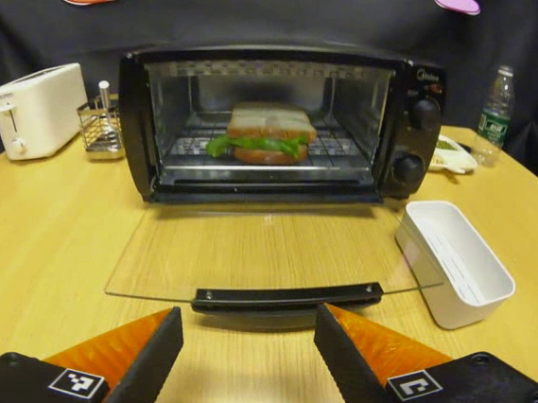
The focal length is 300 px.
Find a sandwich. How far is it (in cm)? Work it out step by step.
Pixel: (269, 136)
Endpoints: (227, 130), (316, 137)
Apparent span = sqrt((316 - 227)**2 + (137 - 130)**2) = 89 px
True span ~ 9.7 cm
Depth = focal length * true span / apparent span = 300 * 9.7 / 89 = 32.7 cm
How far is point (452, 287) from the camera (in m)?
0.180
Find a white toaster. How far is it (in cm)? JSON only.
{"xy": [38, 100], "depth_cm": 37.4}
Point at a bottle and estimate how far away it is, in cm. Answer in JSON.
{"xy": [496, 110], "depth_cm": 37.5}
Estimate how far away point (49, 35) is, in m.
0.535
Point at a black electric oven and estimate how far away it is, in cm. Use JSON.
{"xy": [366, 96], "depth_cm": 32.5}
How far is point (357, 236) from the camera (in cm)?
29.9
